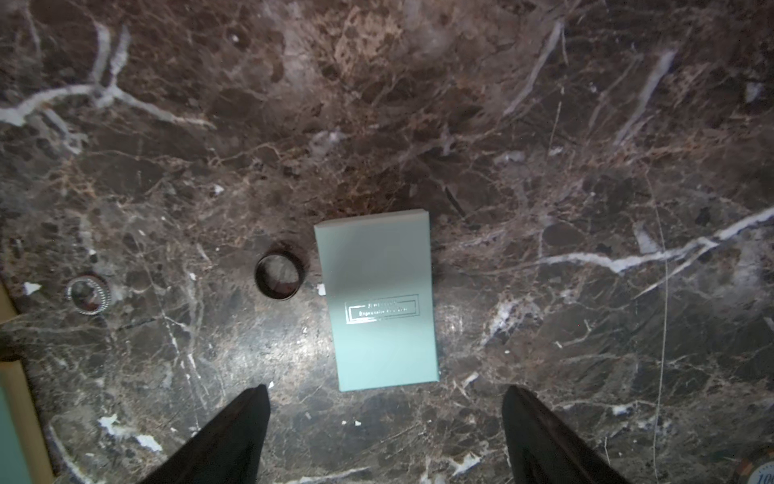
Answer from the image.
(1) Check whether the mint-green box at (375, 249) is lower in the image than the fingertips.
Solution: no
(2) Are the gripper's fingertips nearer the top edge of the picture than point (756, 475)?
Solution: yes
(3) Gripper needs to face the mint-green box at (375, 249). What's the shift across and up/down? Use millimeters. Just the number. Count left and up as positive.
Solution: 5, 33
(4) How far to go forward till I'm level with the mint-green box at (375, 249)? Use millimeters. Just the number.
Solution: 47
